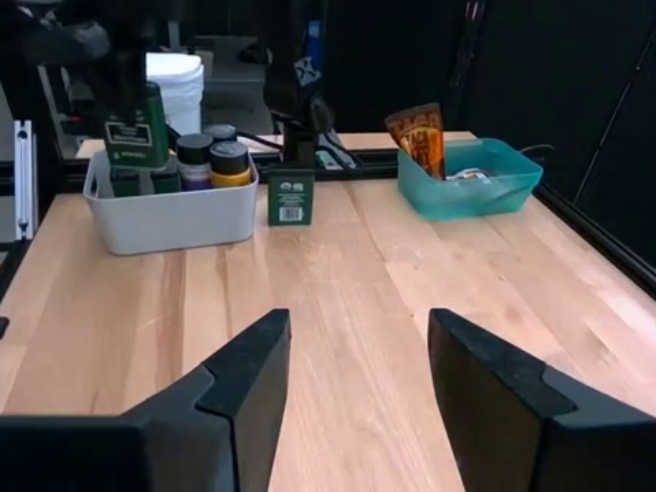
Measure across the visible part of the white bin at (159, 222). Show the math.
True size ≈ 18.0 cm
Edge pixels: (88, 201), (254, 212)
Size in the image = √((254 - 88)² + (212 - 201)²) = 166 px
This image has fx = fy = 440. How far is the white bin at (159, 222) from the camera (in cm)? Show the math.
Depth = focal length · true size / size in the image = 440 · 18.0 / 166 = 47.7 cm
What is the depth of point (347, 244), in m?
0.568
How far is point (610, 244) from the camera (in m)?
0.577
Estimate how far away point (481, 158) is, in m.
0.727
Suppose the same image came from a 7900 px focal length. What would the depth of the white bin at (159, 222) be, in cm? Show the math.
Depth = focal length · true size / size in the image = 7900 · 18.0 / 166 = 856.6 cm
